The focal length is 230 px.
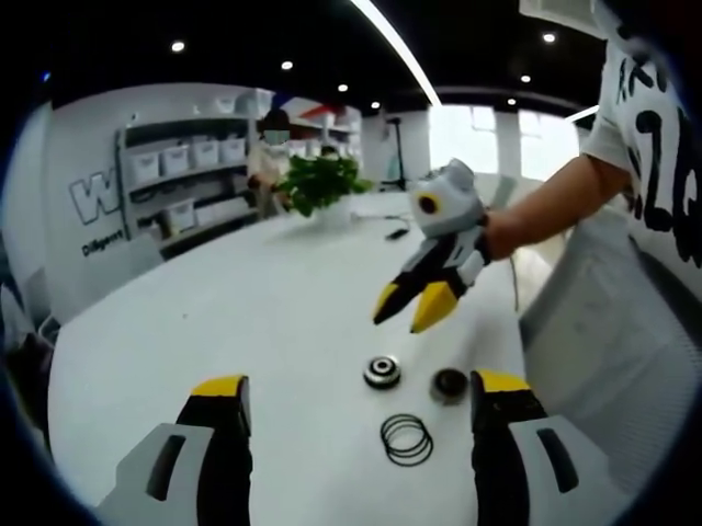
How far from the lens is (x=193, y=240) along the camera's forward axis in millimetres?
2072

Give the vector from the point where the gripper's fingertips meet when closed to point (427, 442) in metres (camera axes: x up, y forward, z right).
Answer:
(-0.103, 0.049, 0.062)

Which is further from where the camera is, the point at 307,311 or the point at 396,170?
the point at 396,170

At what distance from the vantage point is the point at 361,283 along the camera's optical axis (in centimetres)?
46.8

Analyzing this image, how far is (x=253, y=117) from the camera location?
200.4cm

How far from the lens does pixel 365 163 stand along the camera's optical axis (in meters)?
4.91

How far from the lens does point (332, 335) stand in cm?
32.8

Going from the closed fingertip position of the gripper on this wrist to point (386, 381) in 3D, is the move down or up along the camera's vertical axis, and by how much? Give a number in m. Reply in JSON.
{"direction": "down", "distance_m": 0.063}

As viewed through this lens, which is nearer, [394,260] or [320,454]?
[320,454]

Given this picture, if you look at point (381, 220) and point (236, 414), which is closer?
point (236, 414)

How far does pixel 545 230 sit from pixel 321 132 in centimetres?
371.5

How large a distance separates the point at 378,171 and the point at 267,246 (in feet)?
15.13

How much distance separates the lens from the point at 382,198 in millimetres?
1563

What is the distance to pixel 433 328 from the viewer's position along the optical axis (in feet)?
1.05

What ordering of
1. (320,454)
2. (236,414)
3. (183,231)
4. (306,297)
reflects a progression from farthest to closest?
(183,231) → (306,297) → (320,454) → (236,414)

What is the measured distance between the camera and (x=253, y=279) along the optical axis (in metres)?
0.53

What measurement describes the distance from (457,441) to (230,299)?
0.47 meters

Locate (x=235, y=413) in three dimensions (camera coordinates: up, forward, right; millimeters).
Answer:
(-53, 65, -45)

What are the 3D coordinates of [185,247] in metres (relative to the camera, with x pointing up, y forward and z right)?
(0.224, 2.002, -1.829)

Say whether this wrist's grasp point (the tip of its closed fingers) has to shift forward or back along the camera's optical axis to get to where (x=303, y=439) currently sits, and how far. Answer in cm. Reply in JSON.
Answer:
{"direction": "forward", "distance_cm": 6.2}

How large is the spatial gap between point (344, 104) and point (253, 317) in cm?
491.6

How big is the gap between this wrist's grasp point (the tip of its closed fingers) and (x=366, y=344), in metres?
0.20

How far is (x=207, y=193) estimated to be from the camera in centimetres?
221.4

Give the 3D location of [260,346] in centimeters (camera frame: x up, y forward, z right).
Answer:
(-11.6, 30.9, -14.2)

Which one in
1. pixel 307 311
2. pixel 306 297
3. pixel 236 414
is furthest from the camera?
pixel 306 297

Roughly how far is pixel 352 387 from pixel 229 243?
87.1 centimetres

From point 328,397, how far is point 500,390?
0.20 metres
